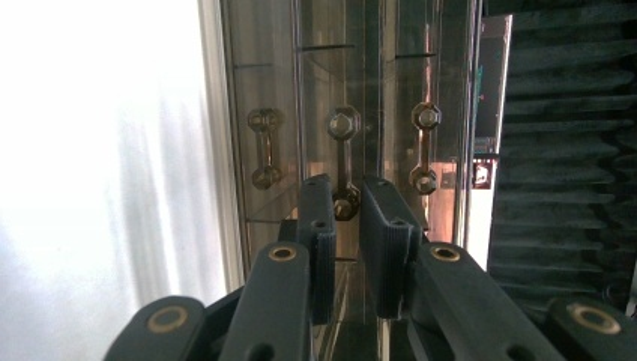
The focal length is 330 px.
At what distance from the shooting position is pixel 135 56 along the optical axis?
94 mm

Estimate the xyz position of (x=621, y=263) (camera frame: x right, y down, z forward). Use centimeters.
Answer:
(185.9, 51.2, 199.0)

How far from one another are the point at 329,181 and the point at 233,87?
55 mm

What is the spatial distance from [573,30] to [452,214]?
241.7cm

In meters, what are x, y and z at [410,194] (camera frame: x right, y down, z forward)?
(0.034, 0.005, 0.121)

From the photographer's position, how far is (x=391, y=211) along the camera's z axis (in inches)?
3.20

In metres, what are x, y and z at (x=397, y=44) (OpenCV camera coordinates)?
(0.026, -0.045, 0.108)

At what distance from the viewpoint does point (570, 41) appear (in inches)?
73.95

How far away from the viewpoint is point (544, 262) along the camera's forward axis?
2.077 metres

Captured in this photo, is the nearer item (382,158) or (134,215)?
(134,215)

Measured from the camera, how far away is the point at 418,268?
0.220 feet

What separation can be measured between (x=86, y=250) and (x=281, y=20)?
95 mm

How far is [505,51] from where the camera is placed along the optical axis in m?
1.529

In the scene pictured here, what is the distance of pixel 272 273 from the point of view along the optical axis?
62 mm

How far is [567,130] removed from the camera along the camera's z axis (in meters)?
1.943

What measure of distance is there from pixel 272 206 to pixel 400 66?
78 mm

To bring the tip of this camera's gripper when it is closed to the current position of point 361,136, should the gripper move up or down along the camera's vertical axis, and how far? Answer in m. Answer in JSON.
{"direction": "up", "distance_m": 0.023}

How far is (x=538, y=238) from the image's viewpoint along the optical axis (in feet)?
6.757

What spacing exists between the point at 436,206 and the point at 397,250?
53 millimetres

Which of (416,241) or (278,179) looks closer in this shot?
(416,241)

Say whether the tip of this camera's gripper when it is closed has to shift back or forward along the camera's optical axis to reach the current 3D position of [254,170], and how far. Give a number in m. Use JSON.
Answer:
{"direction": "forward", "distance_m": 0.028}

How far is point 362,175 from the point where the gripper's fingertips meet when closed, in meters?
0.015

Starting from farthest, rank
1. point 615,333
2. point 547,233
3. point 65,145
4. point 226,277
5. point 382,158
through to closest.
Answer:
point 547,233, point 226,277, point 382,158, point 65,145, point 615,333

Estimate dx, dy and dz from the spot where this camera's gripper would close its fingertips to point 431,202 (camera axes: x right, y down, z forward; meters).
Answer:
(0.033, 0.002, 0.009)

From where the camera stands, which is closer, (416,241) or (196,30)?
(416,241)

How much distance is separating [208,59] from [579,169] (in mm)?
2444

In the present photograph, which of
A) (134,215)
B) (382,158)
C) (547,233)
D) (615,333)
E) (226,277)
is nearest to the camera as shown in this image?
(615,333)
